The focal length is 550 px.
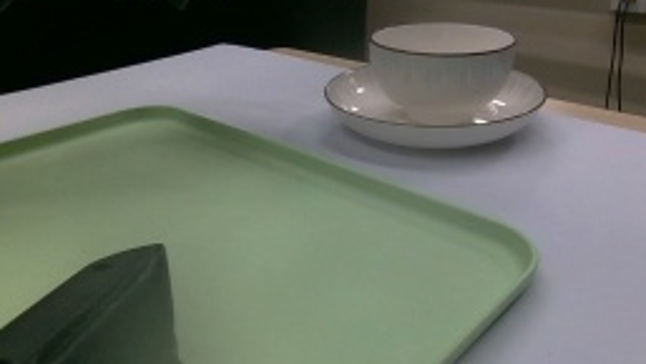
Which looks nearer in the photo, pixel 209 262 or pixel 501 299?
pixel 501 299

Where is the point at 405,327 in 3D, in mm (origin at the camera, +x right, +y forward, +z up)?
(36, 232, -64)

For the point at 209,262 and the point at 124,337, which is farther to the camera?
the point at 209,262

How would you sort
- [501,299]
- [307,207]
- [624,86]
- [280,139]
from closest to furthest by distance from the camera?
[501,299] → [307,207] → [280,139] → [624,86]

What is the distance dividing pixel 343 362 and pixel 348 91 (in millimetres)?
315

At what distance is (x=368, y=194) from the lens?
34.0 centimetres

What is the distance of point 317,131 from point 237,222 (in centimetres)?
15.9

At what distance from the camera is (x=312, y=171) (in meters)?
0.372

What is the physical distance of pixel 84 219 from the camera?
339 mm

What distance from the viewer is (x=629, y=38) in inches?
54.12

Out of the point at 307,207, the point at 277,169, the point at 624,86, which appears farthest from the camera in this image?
the point at 624,86

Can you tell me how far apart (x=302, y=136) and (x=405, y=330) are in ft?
0.811

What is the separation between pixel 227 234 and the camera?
312 mm

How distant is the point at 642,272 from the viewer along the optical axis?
0.257 meters

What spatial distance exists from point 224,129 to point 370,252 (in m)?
0.194

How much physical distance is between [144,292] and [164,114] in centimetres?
42.5

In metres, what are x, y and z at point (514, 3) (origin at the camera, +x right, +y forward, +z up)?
(0.541, 1.538, 0.503)

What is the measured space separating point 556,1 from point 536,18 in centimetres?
7.2

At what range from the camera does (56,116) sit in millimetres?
519

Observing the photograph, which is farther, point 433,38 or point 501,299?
point 433,38

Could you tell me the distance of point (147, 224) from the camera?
328 mm

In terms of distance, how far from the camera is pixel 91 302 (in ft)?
0.241

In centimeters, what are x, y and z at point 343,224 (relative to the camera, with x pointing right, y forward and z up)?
(1.2, 31.3, -2.5)
